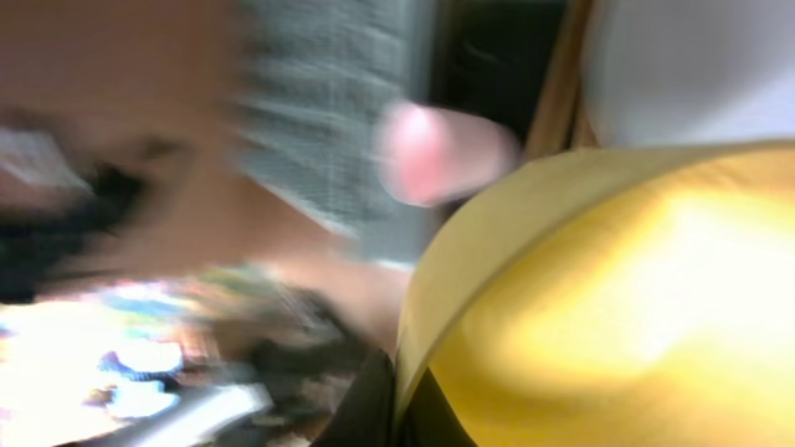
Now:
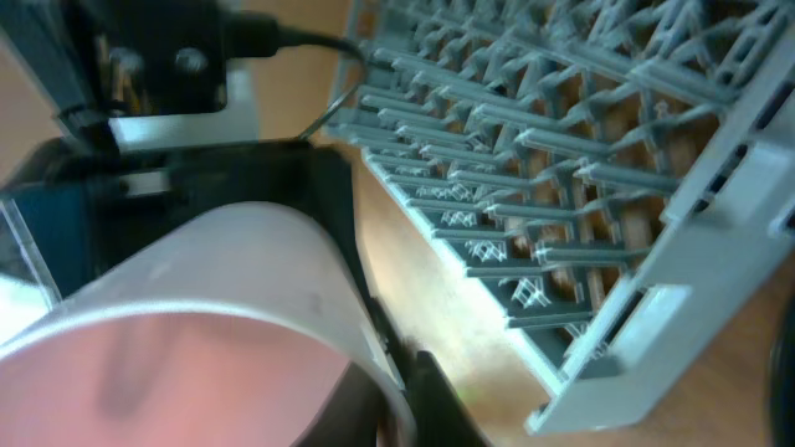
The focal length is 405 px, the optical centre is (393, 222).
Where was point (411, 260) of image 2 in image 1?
[319, 246]
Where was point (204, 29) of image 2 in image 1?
moved
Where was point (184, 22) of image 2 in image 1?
moved
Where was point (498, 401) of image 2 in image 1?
[380, 305]
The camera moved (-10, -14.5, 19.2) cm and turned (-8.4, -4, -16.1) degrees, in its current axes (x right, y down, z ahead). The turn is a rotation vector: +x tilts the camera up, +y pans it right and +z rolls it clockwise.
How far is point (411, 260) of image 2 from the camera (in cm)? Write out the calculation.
Match in image 1: (319, 246)
Lens distortion: small
With the camera's turn undone = (319, 246) rotated by (8.4, 4, 16.1) degrees = (352, 170)
Parallax in y = 170 - 260 = -90 px
Pixels from centre = 170 - 222 = -52 px
Depth = (focal length * move down - pixels from centre * move ahead) / parallax = (405 * (-14.5) - (-52) * 19.2) / (-90) = (-5872.5 - (-998.4)) / (-90) = -4874.1 / (-90) = 54.2 cm
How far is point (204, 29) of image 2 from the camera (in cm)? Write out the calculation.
Match in image 1: it moved, so can't triangulate
Depth by eye ~ 13.7 cm
